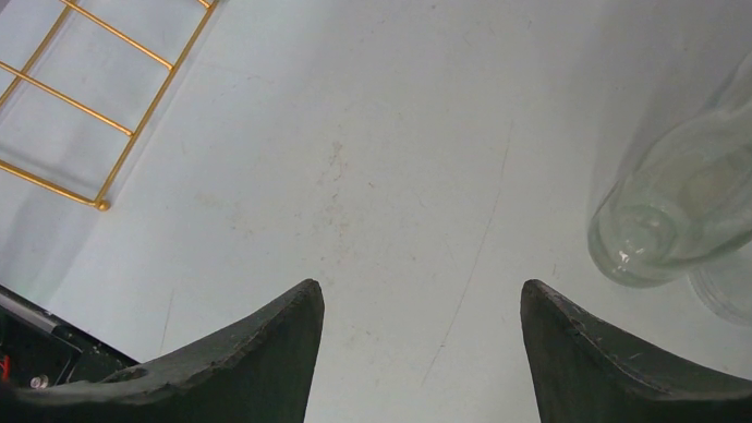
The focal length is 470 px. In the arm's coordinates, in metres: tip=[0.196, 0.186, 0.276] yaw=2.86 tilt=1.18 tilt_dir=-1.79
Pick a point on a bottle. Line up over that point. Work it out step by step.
Bottle: at (701, 194)
Spot straight below the gripper: (469, 345)
Offset right in the picture ≈ 0.135 m
Offset up in the picture ≈ 0.066 m
Picture right, in the arm's axes = (cos(yaw), sin(yaw)) = (cos(2.86), sin(2.86)) = (-0.961, 0.278)
Picture up, in the arm's axes = (-sin(yaw), cos(yaw)) = (-0.278, -0.961)
Move = offset right · picture right + offset up · picture up = 0.135 · (-0.961, 0.278) + 0.066 · (-0.278, -0.961) = (-0.148, -0.026) m
New position = tip + move = (0.196, 0.186) + (-0.148, -0.026) = (0.048, 0.160) m
Distance to move = √((-0.148)² + (-0.026)²) = 0.150 m
Lined up already (within 0.02 m)? 0.150 ≥ 0.02, so no
